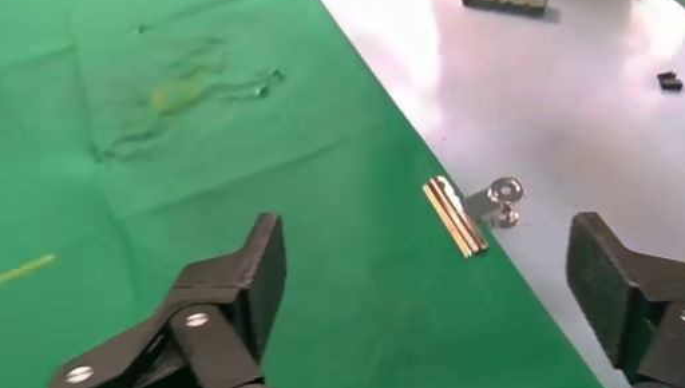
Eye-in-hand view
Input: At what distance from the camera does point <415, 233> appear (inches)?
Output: About 16.9 inches.
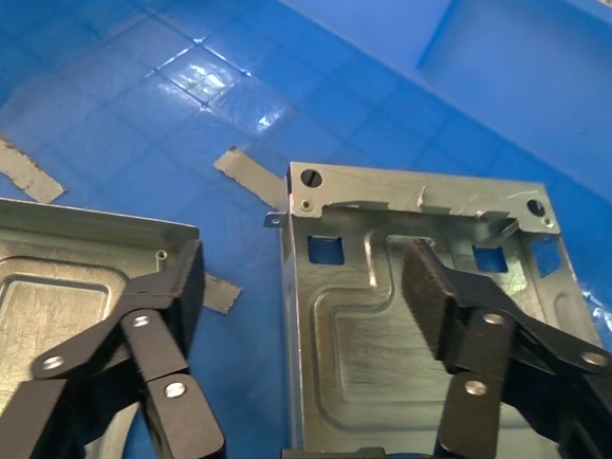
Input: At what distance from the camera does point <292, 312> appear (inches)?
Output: About 7.0 inches.
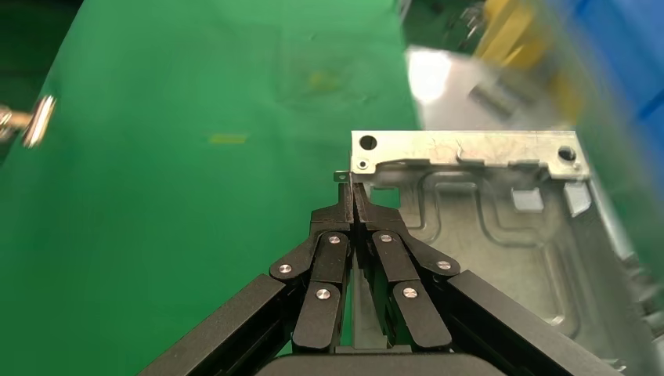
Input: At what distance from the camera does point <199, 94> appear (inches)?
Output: About 17.6 inches.
